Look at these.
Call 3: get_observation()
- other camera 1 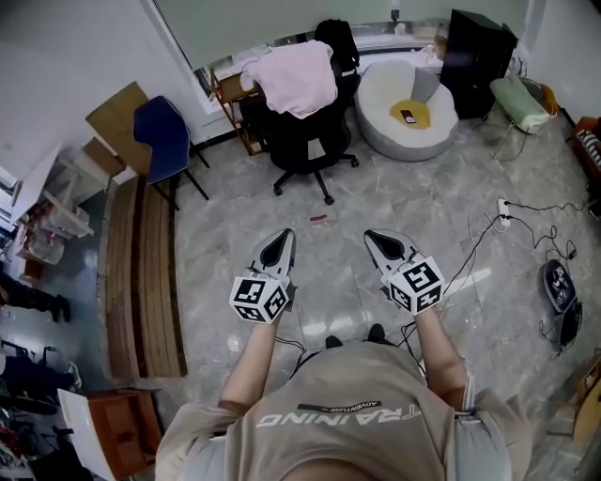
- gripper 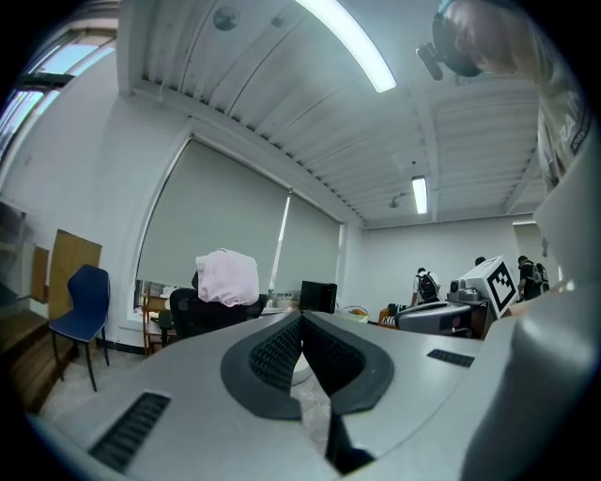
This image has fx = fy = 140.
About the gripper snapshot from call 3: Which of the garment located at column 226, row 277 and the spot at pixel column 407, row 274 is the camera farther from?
The spot at pixel column 407, row 274.
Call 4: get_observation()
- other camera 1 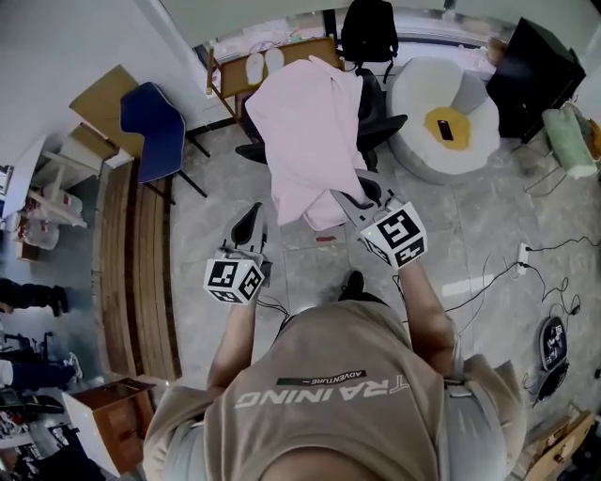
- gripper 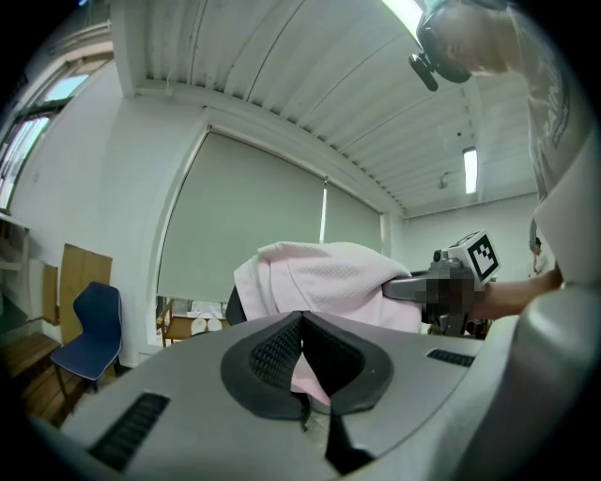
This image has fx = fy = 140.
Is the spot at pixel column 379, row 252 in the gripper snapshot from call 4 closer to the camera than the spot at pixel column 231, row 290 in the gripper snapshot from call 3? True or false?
False.
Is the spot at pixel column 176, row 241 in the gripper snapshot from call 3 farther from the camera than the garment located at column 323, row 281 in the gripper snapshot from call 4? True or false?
True.
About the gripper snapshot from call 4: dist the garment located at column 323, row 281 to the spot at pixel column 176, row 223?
1.47 metres.
